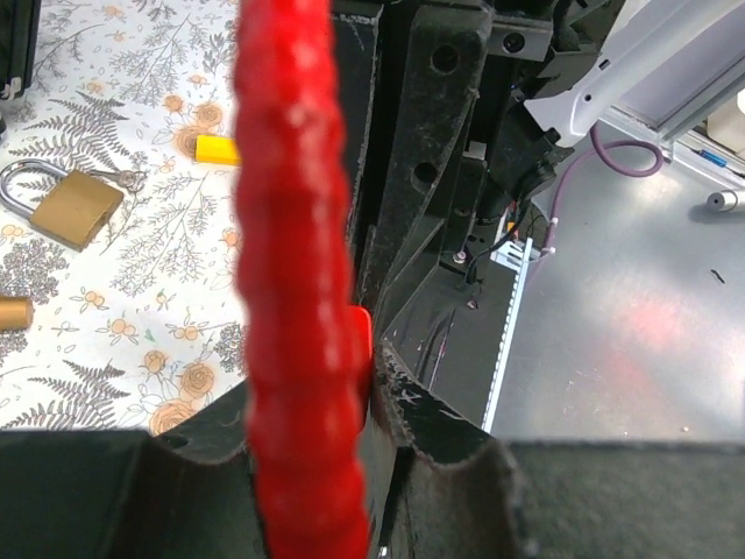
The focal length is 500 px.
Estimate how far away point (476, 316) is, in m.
0.524
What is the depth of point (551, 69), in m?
0.245
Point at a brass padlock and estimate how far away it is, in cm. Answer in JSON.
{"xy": [79, 204], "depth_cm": 44.9}
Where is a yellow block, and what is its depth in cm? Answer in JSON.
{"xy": [217, 151], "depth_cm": 51.7}
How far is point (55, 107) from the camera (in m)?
0.499
